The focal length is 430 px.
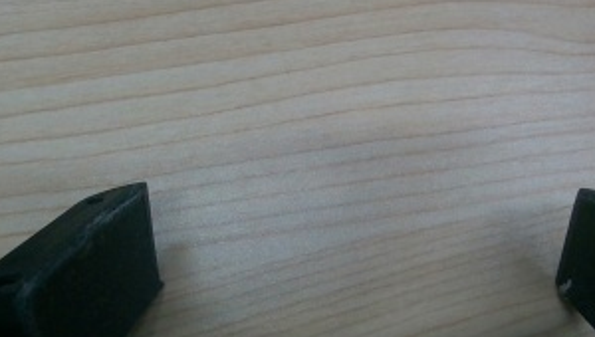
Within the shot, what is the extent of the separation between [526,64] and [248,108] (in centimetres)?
9.3

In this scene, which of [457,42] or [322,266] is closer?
[322,266]

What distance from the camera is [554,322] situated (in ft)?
0.350

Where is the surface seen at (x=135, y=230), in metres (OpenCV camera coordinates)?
(-0.031, 0.012, 0.083)

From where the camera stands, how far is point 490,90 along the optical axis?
137mm

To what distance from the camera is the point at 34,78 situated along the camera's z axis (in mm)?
137

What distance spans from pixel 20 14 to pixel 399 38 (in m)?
0.125

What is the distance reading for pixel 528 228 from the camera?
4.63 inches

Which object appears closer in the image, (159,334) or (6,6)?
(159,334)

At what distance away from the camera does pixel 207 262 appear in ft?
0.371

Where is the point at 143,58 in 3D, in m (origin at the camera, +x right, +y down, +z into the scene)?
(-0.049, -0.035, 0.141)

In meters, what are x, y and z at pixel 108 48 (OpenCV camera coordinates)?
(-0.060, -0.038, 0.142)

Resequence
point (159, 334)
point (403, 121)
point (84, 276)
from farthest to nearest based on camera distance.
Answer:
point (403, 121) > point (159, 334) > point (84, 276)

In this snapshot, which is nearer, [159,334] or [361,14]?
[159,334]

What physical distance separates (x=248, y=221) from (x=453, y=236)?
5.6cm

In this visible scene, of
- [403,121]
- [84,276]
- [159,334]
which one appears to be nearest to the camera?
[84,276]

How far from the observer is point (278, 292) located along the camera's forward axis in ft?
0.360

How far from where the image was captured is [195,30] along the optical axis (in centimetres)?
14.5

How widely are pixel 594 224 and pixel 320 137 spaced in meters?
0.073

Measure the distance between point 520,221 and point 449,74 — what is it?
5.2 cm

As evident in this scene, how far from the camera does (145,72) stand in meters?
0.138

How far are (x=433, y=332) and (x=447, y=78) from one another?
79 mm

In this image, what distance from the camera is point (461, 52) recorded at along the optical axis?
0.469 ft
